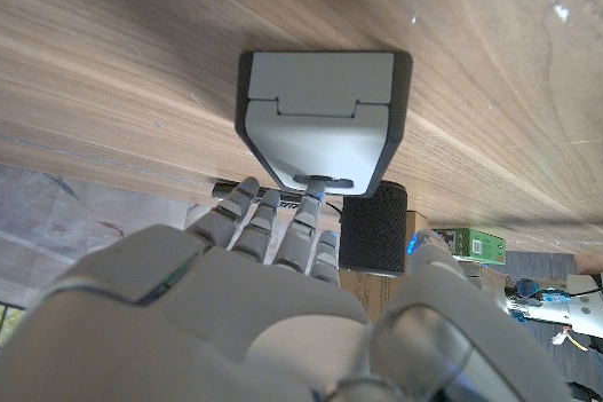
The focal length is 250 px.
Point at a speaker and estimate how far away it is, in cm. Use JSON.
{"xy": [373, 214], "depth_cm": 29.8}
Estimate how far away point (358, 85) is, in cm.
11.6
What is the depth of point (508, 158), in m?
0.209
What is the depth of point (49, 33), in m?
0.138
